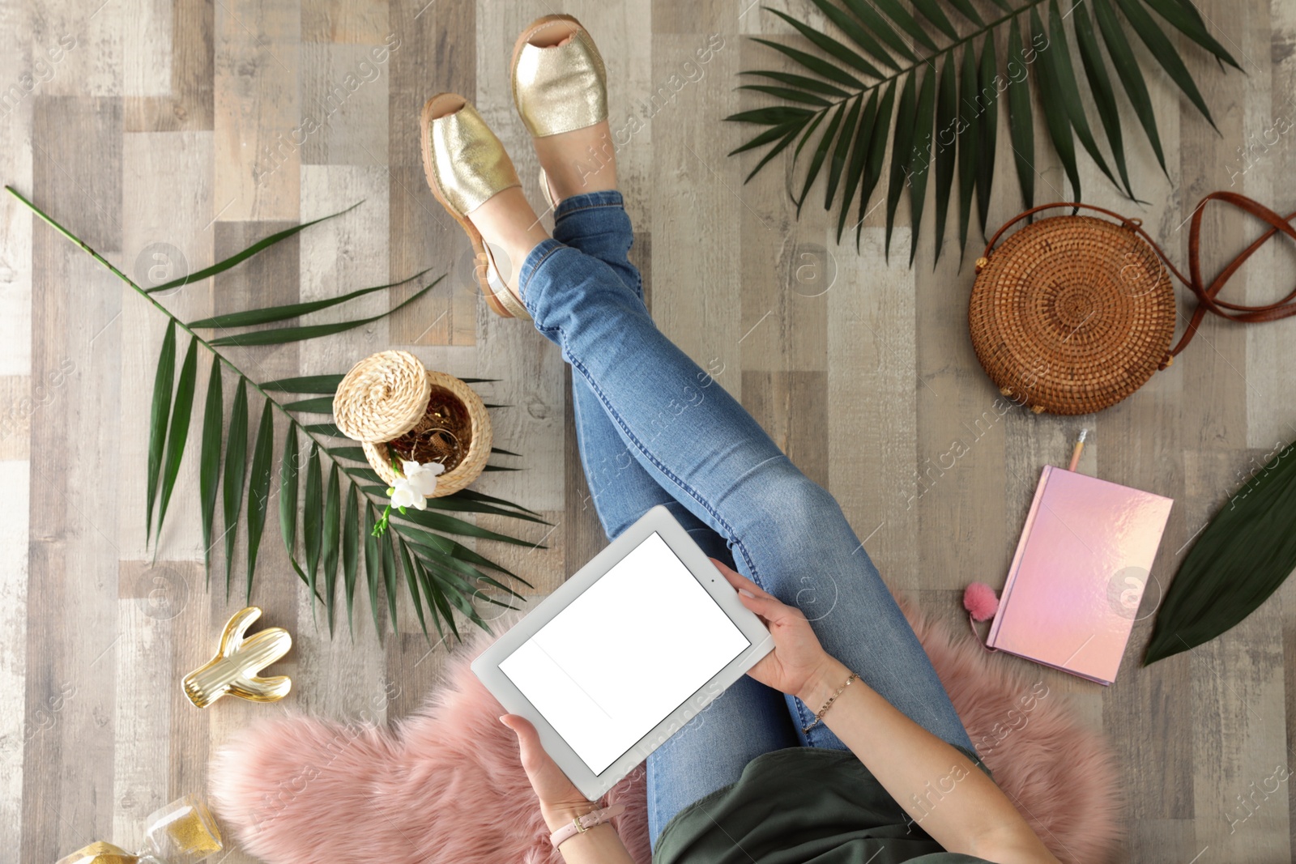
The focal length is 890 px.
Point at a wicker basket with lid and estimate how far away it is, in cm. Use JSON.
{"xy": [412, 416], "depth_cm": 84.2}
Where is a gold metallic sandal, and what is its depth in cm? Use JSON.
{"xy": [470, 181], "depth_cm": 92.7}
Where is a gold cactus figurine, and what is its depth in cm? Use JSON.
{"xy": [241, 665], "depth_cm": 96.9}
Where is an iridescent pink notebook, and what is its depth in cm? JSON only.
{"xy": [1080, 574], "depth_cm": 100.1}
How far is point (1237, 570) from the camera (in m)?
0.99
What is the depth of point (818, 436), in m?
1.03
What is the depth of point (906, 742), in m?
0.72
